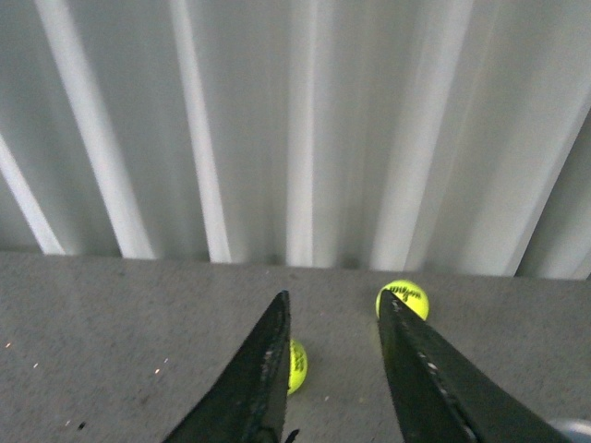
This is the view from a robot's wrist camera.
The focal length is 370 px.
Find the distance between point 572,211 and the camera.
Answer: ~550 millimetres.
Tell me the distance from the camera to point 345,259.
Answer: ~643 millimetres.
what is distance of point 102,68 to the camera
Answer: ~452 millimetres.
What's farther from the viewpoint: point 311,44 or point 401,233?
Answer: Point 401,233.
ok so point 359,215 and point 405,293, which one is further away from the camera in this shot
Answer: Point 359,215.
